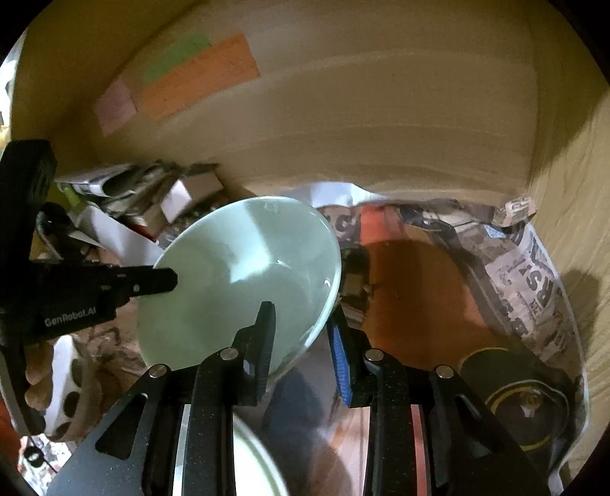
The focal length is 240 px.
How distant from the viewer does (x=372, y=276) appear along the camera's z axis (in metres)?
0.222

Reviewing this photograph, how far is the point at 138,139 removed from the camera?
303mm

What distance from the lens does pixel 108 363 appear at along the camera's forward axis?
20.5 centimetres

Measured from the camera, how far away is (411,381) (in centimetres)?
6.8

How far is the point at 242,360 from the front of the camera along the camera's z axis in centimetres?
7.9

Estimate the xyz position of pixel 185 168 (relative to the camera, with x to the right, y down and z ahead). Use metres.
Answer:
(-0.175, -0.133, 0.318)

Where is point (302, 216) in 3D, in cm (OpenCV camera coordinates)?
(0.3, -2.6, 15.8)

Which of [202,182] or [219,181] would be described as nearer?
[202,182]

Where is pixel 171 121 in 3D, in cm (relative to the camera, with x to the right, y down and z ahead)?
(-18.5, -19.5, 26.9)

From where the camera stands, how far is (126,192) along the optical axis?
0.272 m

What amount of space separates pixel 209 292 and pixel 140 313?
0.060 meters

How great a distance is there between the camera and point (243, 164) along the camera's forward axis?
302 mm

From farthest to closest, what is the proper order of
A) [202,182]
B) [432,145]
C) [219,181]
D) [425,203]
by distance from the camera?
[219,181] > [202,182] > [425,203] > [432,145]

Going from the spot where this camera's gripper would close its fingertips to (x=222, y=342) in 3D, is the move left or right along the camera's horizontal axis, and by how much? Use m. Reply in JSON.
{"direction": "left", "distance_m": 0.056}

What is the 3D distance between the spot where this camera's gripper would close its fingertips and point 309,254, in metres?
0.050

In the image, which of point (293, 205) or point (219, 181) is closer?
point (293, 205)

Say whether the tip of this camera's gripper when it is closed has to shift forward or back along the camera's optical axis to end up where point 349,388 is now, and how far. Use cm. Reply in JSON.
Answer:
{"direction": "back", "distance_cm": 6.0}

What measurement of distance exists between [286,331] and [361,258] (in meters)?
0.130

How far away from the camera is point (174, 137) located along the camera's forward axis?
0.289 meters

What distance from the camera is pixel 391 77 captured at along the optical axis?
17.0cm

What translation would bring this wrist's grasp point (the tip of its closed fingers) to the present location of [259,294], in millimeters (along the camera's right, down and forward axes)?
(-30, -7, 45)

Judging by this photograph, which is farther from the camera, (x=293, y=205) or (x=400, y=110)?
(x=400, y=110)

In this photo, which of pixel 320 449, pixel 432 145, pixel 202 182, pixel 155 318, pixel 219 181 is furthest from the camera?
pixel 219 181

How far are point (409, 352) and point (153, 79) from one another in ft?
1.437

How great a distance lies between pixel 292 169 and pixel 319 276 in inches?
7.29

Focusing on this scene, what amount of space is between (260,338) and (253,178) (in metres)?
0.268
